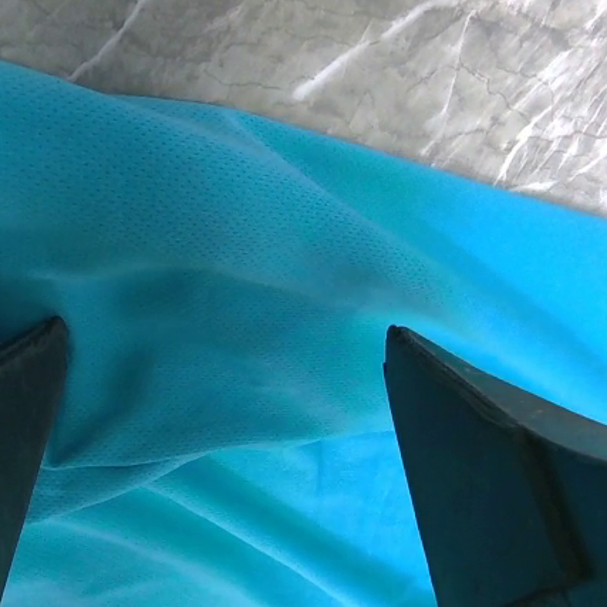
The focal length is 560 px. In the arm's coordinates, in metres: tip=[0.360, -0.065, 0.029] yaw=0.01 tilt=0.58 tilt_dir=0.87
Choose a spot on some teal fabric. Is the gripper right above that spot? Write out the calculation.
Teal fabric: pixel (226, 258)
Where the gripper would land: (201, 303)
Gap right in the image ≈ 0.006 m
Gap up in the image ≈ 0.016 m
Image right, in the arm's axes = (cos(yaw), sin(yaw)) = (cos(0.01), sin(0.01)) = (1.000, 0.010)
Image up, in the arm's axes = (-sin(yaw), cos(yaw)) = (-0.010, 1.000)
Move = gap right × image right + gap up × image up = 0.006 × (1.000, 0.010) + 0.016 × (-0.010, 1.000) = (0.006, 0.016) m
Goal = tip + move = (0.360, -0.065) + (0.006, 0.016) = (0.366, -0.049) m
Distance to move = √(0.006² + 0.016²) = 0.017 m
Lined up (within 0.02 m)? 0.017 < 0.02, so yes
